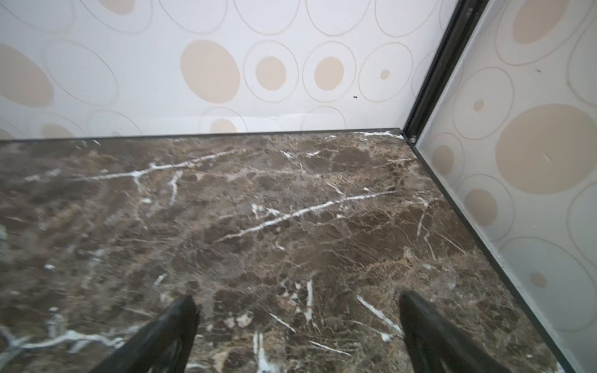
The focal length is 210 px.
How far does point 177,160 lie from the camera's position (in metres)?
0.373

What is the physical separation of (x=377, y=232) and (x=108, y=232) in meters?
0.364

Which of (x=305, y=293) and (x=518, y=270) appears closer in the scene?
(x=305, y=293)

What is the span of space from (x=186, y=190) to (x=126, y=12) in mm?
274

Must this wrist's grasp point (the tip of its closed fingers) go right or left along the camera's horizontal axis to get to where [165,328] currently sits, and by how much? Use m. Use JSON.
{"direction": "left", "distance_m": 0.048}

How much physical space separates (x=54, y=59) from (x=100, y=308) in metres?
0.404

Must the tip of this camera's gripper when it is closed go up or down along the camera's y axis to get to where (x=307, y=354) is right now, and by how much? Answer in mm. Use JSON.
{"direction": "down", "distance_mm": 101}

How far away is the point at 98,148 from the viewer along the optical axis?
1.271 feet

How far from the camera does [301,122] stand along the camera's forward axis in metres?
0.467

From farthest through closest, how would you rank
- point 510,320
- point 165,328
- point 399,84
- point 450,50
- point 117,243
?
point 399,84
point 450,50
point 117,243
point 510,320
point 165,328

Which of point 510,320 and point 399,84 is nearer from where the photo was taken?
point 510,320

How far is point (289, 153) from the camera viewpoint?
0.396 meters

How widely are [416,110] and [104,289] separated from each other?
58.4 centimetres

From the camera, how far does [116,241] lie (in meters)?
0.271

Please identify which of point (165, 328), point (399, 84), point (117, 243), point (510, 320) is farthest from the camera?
point (399, 84)

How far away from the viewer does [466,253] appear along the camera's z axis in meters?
0.272

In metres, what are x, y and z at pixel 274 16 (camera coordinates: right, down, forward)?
(-0.038, -0.259, 0.343)

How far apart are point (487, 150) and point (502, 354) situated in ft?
0.861

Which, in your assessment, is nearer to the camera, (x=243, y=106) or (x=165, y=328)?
(x=165, y=328)

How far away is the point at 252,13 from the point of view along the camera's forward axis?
0.338 metres

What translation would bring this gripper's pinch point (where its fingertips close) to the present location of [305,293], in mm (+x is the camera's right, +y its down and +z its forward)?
(8, 63, 142)

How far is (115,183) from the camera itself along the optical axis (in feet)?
1.096

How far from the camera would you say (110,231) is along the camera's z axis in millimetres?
280

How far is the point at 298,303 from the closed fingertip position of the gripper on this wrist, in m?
0.152

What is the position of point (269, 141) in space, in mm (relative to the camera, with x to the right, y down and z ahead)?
(-56, -82, 417)

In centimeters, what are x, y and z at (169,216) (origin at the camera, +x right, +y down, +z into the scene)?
(-18.2, 4.1, 29.7)

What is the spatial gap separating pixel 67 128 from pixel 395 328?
66.1 centimetres
